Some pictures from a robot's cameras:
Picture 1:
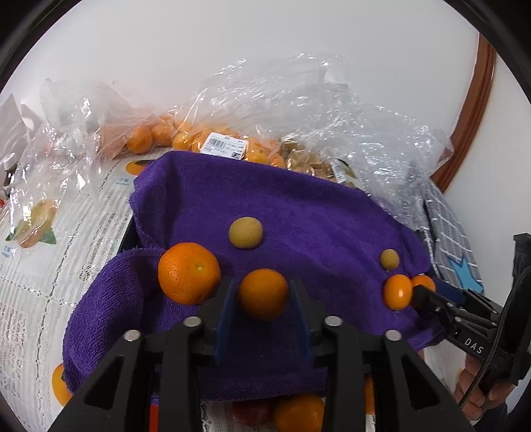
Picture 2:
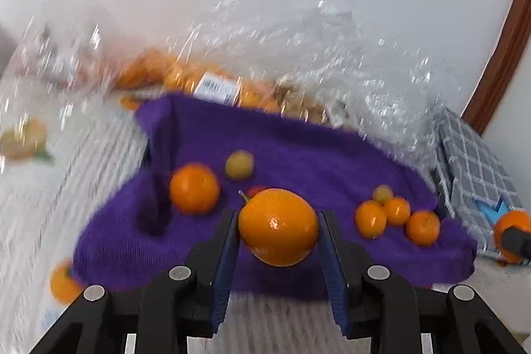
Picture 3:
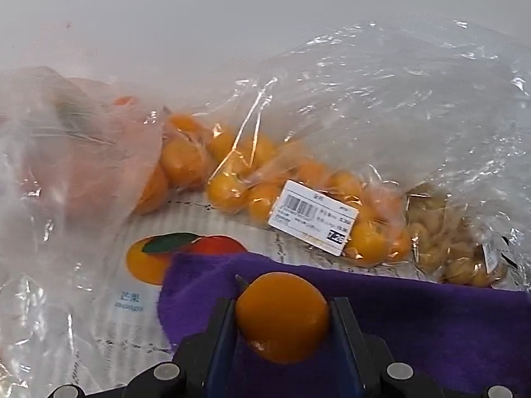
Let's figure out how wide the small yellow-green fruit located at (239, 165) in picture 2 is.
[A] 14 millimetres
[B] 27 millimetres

B

